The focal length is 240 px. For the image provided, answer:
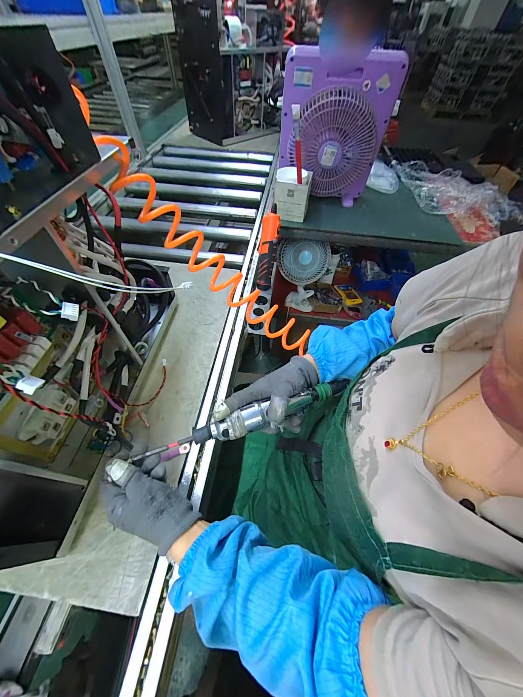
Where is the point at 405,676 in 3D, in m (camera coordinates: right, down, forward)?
(0.091, 0.209, 0.154)

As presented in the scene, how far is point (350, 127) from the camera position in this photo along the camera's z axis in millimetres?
693

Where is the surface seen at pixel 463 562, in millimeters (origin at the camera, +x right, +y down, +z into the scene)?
(123, 130, 147)

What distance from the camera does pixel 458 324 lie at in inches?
6.85

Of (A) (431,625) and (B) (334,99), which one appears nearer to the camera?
(A) (431,625)

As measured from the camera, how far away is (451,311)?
0.739 ft

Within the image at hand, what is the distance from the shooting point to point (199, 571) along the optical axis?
235 mm

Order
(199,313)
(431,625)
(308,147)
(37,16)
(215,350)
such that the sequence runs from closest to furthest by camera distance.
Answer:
(431,625) < (215,350) < (199,313) < (308,147) < (37,16)

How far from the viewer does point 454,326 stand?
6.91 inches

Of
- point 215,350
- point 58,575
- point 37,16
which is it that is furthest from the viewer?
point 37,16

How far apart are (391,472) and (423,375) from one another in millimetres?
92

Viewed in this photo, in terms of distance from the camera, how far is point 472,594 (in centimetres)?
13.8

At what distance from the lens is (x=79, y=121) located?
286mm

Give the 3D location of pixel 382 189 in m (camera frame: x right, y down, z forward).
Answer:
(0.483, -0.634, 0.968)

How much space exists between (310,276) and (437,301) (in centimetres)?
80.9

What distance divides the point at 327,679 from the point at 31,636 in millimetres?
613

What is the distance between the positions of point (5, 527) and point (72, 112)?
0.56 meters

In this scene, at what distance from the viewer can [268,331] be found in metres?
0.47

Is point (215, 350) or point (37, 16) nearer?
point (215, 350)

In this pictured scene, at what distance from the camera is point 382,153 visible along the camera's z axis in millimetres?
1162

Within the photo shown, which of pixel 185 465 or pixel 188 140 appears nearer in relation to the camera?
pixel 185 465

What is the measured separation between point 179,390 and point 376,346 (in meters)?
0.37

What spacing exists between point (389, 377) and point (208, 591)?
27.4 cm
